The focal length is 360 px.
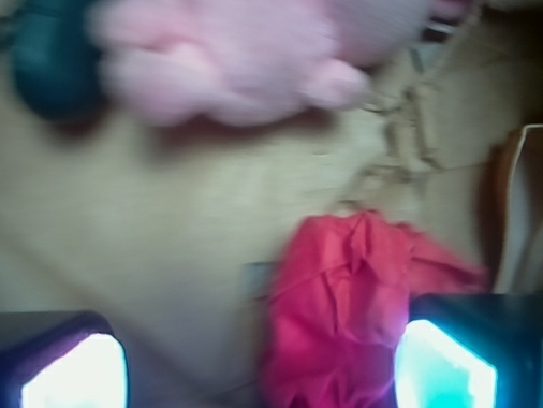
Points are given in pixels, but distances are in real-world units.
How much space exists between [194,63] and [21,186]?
6.1cm

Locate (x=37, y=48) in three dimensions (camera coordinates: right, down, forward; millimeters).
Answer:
(-53, -36, 74)

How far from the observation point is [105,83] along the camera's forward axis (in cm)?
8.5

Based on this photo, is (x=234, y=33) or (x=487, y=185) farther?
(x=487, y=185)

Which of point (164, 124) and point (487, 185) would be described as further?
point (487, 185)

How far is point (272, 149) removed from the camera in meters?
0.107

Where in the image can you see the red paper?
(347, 320)

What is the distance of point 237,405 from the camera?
9.9cm

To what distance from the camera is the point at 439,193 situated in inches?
4.50

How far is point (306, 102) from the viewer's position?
0.302 ft

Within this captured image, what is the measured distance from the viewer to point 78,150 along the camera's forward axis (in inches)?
3.78

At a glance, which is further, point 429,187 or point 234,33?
point 429,187

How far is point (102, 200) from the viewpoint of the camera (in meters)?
0.096

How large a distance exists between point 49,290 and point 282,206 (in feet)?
0.231

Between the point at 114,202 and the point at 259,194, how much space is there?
0.042 meters

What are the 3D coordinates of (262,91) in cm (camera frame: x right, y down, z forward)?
(-0.2, -2.7, 8.4)

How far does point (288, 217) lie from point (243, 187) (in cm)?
1.6

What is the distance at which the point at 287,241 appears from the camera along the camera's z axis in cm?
10.5
